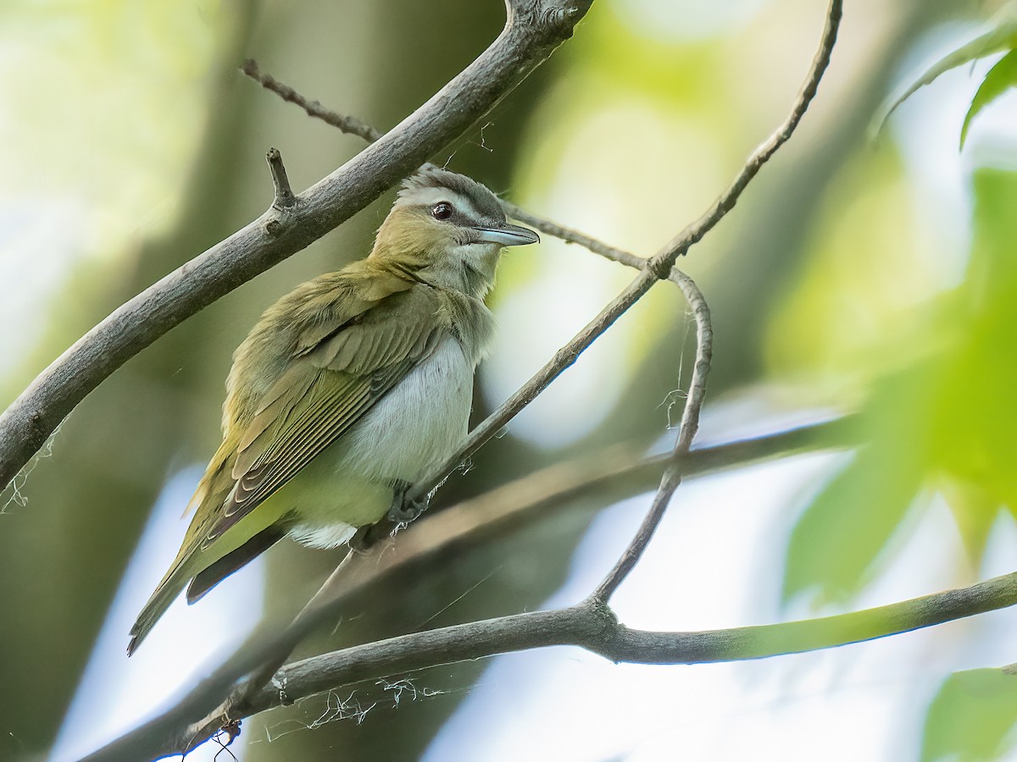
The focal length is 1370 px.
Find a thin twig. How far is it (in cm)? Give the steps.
Pixel: (680, 445)
Opposite edges: (603, 604), (697, 286)
Apparent size = sqrt((697 - 603)^2 + (604 - 286)^2) = 332 px
True size: about 6.5 cm
Distance from the camera = focal length * true size / apparent size = 1370 * 6.5 / 332 = 26.8 cm
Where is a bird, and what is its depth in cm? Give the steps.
Pixel: (347, 388)
Opposite edges: (131, 652), (493, 193)
Apparent size = sqrt((493 - 131)^2 + (652 - 193)^2) = 585 px
True size: about 12.3 cm
Distance from the camera = focal length * true size / apparent size = 1370 * 12.3 / 585 = 28.8 cm
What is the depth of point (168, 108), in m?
0.292
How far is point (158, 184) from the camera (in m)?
0.291
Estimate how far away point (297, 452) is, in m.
0.269
